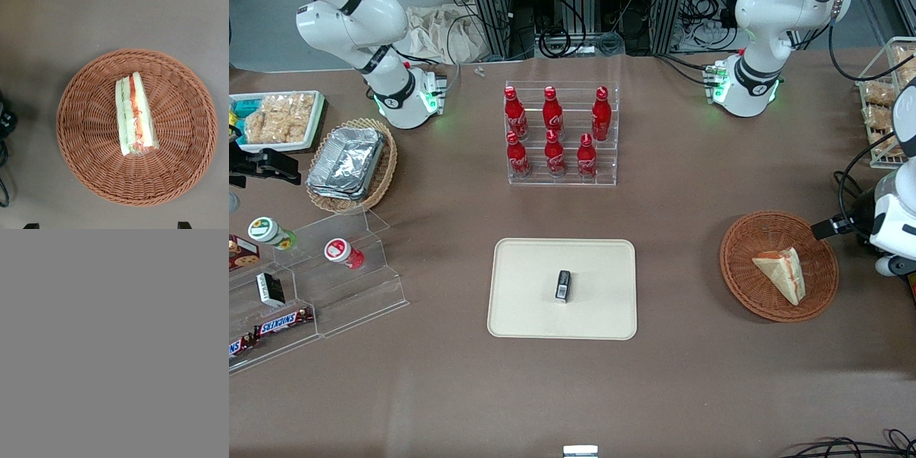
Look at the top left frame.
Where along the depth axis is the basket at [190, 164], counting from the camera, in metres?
0.456 metres
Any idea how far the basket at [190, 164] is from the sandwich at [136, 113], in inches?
6.2 inches
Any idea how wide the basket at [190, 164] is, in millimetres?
290 millimetres
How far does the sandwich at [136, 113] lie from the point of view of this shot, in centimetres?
37.9 centimetres
